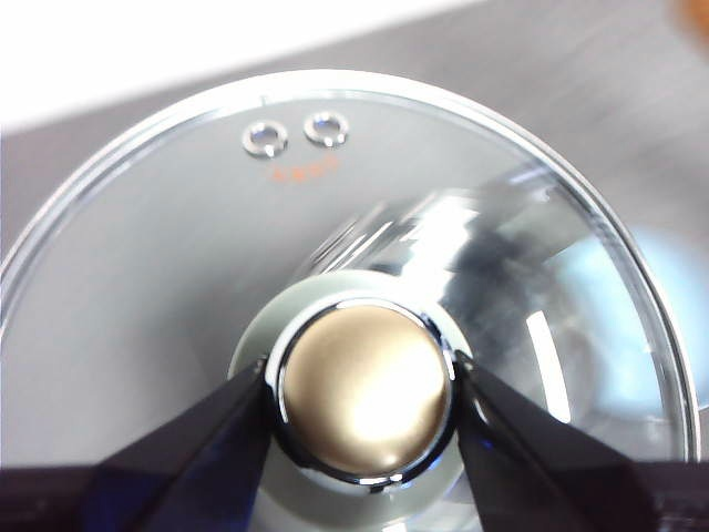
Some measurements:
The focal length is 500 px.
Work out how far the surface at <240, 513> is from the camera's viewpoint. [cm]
About 10.0 centimetres from the camera.
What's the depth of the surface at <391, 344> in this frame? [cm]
Depth: 10.9 centimetres.
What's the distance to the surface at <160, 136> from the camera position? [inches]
Close to 7.6 inches.
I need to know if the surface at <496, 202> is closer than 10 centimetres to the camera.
No.
